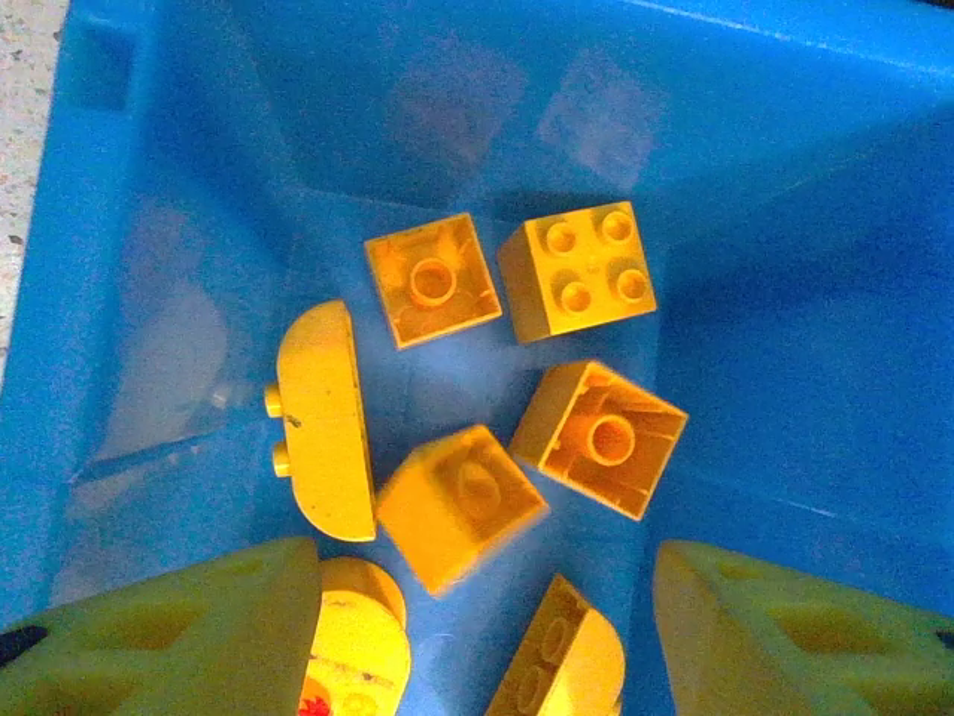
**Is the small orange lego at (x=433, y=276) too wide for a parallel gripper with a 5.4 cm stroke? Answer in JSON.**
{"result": false}

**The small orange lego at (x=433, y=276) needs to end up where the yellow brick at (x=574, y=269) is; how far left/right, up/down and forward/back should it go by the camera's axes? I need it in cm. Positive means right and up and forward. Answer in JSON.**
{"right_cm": 3.9, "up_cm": 0.0, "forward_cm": -1.4}

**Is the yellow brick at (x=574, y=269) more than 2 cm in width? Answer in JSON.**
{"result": true}

